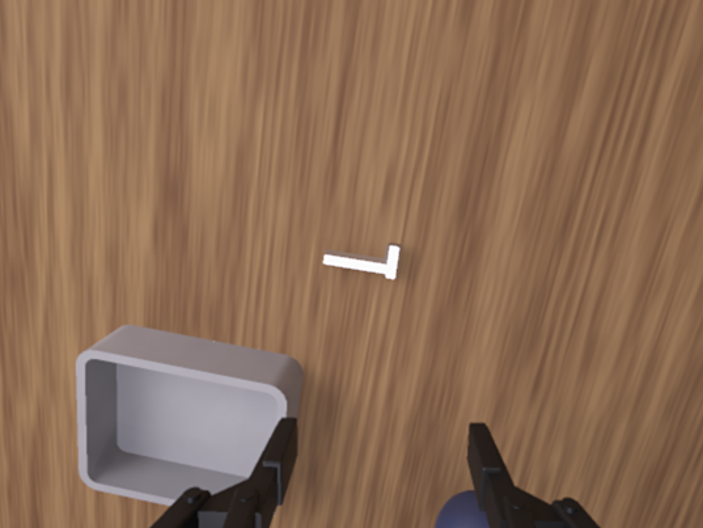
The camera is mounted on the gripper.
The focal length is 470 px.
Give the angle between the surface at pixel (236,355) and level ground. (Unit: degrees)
90 degrees

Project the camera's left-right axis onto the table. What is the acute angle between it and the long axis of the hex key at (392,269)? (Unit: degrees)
7 degrees

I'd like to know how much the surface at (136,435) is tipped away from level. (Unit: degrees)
0 degrees

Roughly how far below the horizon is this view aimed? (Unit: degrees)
70 degrees

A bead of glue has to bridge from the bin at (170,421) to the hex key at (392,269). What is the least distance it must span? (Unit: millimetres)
56 mm

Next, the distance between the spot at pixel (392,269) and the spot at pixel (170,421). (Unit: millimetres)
153 mm

